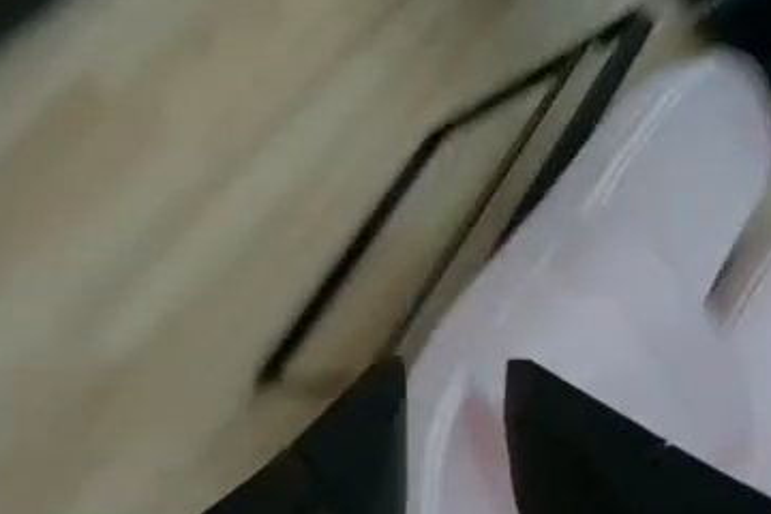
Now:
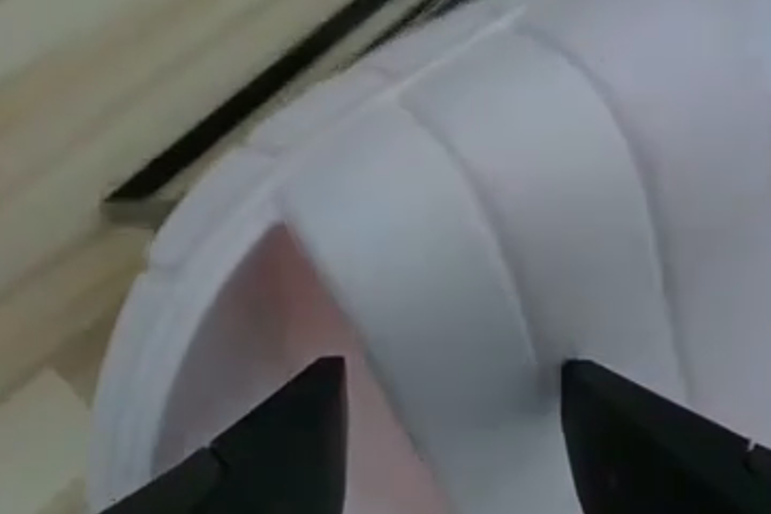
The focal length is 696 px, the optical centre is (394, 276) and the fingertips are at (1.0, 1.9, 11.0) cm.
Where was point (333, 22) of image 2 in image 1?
[381, 205]
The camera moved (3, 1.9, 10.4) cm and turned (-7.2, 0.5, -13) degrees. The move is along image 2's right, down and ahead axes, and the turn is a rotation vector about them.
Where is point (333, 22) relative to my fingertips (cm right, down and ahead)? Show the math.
In image 1: (381, 205)
Lens distortion: small
Corrected for the turn = (381, 205) rotated by (7.2, -0.5, 13) degrees = (401, 114)
Disparity in y = 114 - 22 = 92 px
Pixels from centre = 114 - 276 = -162 px
Depth = (focal length * move down - pixels from centre * move ahead) / disparity = (696 * 1.9 - (-162) * 10.4) / 92 = (1322.4 - (-1684.8)) / 92 = 3007.2 / 92 = 32.7 cm
Right of the camera = (x - centre x) * depth / focal length = (333 - 394) * 32.7 / 696 = -2.9 cm
Down from the camera = (y - centre y) * depth / focal length = (22 - 276) * 32.7 / 696 = -11.9 cm
From the fingertips = (right, down, depth) - fingertips = (-2.9, -11.9, 32.7) - (1.0, 1.9, 11.0) = (-3.9, -13.8, 21.7) cm
Between the fingers? no
